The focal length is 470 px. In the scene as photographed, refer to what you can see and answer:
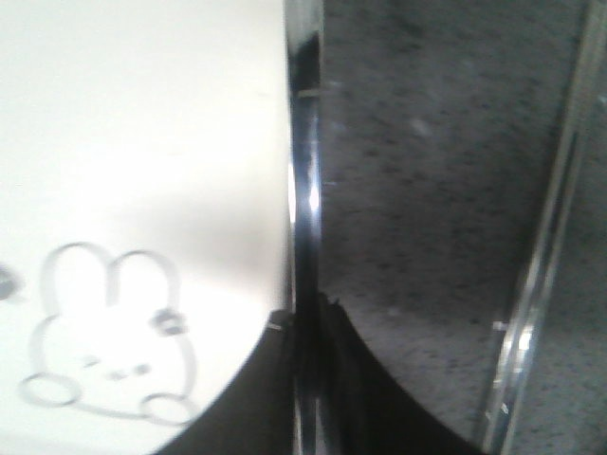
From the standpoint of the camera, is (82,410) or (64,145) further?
(82,410)

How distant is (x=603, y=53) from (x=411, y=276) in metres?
0.10

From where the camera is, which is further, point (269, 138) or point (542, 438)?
point (542, 438)

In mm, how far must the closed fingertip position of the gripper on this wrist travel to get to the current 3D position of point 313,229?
56

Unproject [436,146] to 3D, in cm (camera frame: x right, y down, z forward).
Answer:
(4.7, -2.4, 16.2)

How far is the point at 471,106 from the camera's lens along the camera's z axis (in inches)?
6.26

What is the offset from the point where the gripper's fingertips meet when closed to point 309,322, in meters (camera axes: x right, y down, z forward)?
(-0.001, -0.008, -0.012)

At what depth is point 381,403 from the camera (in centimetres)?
7.3

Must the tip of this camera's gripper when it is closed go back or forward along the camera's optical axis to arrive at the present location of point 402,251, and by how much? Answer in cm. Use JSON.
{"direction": "forward", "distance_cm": 5.3}

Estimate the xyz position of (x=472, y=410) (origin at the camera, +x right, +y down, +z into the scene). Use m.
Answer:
(0.067, 0.075, 0.182)

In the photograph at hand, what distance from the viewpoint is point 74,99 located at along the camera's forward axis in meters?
0.16

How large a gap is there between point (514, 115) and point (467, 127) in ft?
0.05

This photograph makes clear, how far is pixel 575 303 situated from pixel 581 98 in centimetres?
7.4

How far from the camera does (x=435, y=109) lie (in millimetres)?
159

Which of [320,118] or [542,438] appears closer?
[320,118]

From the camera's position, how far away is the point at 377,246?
0.17m

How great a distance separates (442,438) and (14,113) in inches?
6.38

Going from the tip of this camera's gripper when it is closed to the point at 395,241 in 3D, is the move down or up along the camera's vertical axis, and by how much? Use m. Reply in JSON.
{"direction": "up", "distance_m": 0.023}

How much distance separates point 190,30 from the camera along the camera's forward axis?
15.2 cm

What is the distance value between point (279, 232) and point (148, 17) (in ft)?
0.27

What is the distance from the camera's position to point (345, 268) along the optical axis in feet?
0.56

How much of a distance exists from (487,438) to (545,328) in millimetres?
50

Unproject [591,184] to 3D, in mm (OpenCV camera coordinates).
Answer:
(101, -11, 164)

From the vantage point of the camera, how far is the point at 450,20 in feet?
0.50

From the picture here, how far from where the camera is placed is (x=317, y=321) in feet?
0.34
